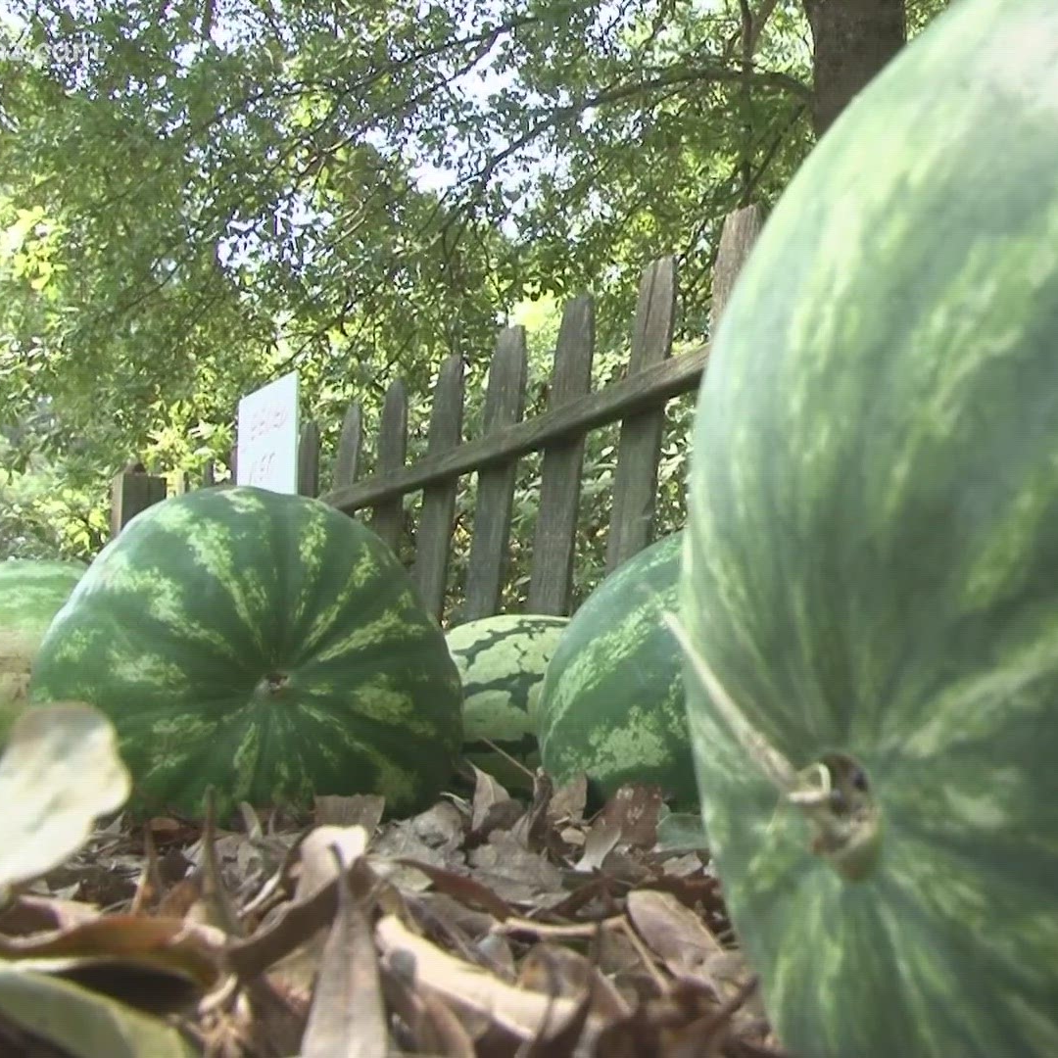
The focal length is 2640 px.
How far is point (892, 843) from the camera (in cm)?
110.8
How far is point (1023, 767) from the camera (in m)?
1.071
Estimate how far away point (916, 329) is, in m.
1.098
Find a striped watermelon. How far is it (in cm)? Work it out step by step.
Pixel: (259, 655)
Opposite edges: (67, 602), (457, 716)
Size in the image = sqrt((457 - 67)**2 + (716 - 602)**2) = 406 px
Physical size ~ 28.3 cm
Distance = focal length * physical size / size in the image = 2640 * 28.3 / 406 = 184.0 cm
